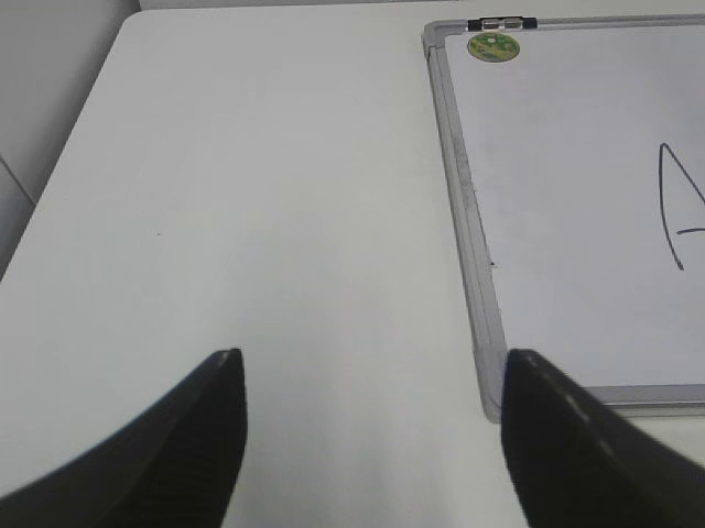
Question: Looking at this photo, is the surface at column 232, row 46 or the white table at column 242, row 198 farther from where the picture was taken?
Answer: surface at column 232, row 46

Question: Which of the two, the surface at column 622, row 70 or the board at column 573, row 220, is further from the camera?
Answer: surface at column 622, row 70

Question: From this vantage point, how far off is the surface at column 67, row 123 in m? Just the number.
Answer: 0.567

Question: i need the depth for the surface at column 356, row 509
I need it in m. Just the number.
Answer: 0.312

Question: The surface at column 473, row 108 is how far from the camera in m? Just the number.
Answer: 0.528

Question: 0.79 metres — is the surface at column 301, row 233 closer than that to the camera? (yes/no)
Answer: yes

